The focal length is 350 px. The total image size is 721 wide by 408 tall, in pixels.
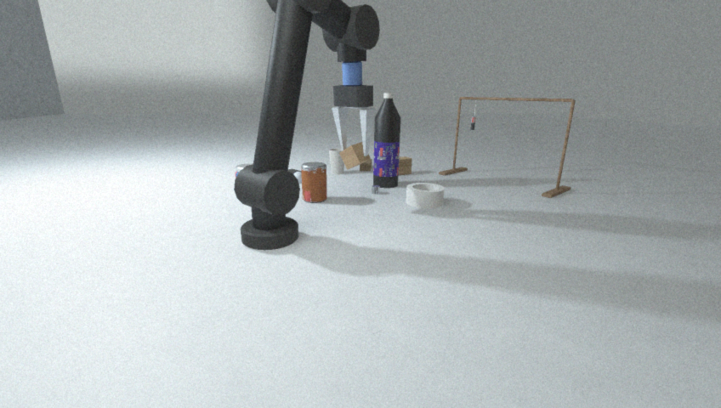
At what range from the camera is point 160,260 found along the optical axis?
2.204 ft

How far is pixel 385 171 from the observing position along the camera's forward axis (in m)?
1.19

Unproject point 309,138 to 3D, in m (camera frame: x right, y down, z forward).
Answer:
(-0.356, -0.458, 2.469)

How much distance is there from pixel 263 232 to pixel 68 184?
0.94 meters

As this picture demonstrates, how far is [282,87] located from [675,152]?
242.1 centimetres

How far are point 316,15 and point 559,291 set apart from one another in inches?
27.55

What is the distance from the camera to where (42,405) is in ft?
1.18

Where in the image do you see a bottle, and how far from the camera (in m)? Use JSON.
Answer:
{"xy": [387, 144], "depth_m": 1.161}

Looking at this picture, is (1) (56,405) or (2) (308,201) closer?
(1) (56,405)

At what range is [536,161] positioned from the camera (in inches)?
67.52

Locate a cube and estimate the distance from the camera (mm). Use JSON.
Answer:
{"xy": [354, 155], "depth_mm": 917}

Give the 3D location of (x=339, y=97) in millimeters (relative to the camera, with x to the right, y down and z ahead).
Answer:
(-52, -267, 879)

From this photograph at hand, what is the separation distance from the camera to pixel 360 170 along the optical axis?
1465 millimetres

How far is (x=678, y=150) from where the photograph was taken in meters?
2.16

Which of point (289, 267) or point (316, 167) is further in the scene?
point (316, 167)

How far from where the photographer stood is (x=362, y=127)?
0.88 meters

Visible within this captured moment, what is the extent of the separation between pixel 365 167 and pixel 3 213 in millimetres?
1108

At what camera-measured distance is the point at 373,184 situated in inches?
48.61

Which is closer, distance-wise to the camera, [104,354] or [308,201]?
[104,354]
